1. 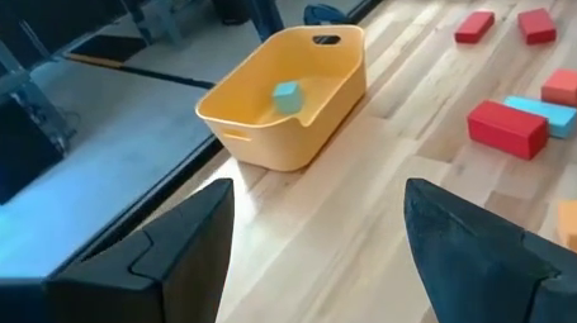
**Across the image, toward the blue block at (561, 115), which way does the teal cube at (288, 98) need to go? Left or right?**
right

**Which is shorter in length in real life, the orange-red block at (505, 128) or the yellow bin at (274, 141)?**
orange-red block

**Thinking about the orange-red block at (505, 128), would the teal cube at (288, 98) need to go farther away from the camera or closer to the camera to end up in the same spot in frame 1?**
closer

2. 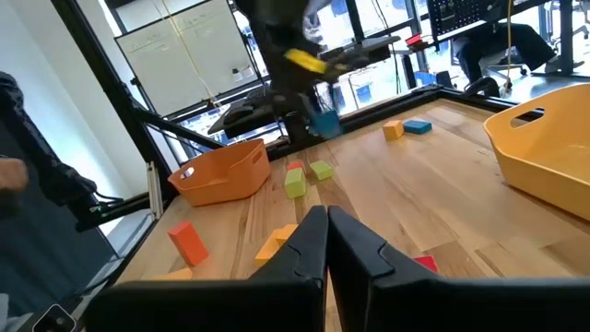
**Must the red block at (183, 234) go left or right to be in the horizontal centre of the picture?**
right

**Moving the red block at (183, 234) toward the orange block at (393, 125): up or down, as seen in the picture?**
up

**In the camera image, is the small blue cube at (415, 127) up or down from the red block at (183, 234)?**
up

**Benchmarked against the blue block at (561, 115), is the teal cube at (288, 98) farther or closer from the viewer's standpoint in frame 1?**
farther

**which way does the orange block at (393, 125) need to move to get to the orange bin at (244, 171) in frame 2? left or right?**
left

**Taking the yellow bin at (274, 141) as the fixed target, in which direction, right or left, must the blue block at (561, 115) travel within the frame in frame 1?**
left

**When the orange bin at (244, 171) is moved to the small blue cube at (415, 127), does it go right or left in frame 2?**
right

